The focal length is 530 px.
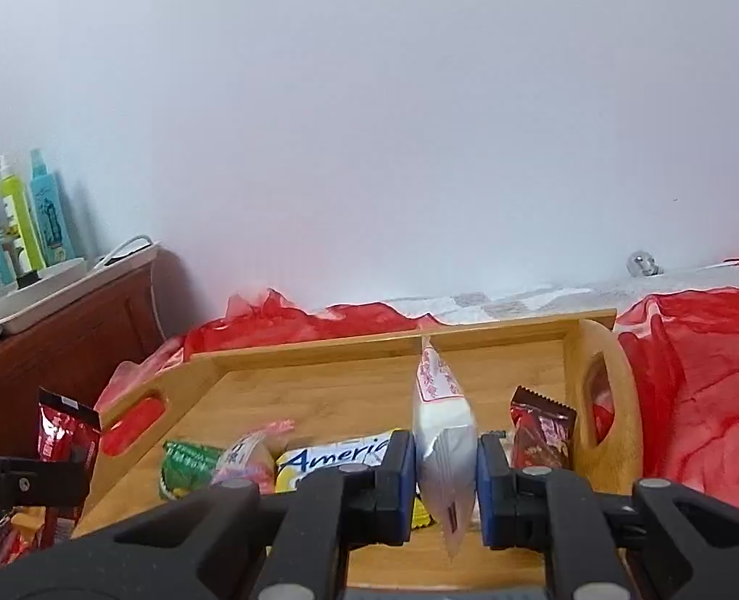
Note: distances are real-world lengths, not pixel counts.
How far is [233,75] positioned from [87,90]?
285mm

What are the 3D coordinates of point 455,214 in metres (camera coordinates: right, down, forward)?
(0.102, -0.103, 0.642)

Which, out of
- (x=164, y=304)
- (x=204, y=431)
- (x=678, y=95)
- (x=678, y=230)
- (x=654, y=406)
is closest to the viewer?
(x=654, y=406)

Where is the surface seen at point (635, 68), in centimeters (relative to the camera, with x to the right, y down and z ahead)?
(29.2, -26.7, 51.9)

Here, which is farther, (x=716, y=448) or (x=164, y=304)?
(x=164, y=304)

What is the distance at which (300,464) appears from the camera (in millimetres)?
281

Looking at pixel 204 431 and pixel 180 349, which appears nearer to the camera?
pixel 204 431

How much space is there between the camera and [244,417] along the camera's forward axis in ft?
1.30

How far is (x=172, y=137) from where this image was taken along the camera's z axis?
717 mm

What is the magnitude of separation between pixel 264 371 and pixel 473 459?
0.37 meters

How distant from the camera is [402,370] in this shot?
0.41m

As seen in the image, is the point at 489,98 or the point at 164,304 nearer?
the point at 489,98

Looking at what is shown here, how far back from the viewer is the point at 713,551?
0.06m

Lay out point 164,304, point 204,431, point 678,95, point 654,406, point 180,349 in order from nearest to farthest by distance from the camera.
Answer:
point 654,406, point 204,431, point 678,95, point 180,349, point 164,304

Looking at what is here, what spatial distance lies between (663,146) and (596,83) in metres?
0.11

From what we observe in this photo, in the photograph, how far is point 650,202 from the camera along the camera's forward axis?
565 millimetres

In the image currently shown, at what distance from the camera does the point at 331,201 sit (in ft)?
2.24

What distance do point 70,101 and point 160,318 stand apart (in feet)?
1.30

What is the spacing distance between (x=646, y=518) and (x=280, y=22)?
68.8 cm

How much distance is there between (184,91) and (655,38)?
0.61 metres

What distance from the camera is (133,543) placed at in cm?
7.1

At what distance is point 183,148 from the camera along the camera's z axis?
2.358 ft

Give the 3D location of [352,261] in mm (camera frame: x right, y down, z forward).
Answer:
(-22, -49, 700)
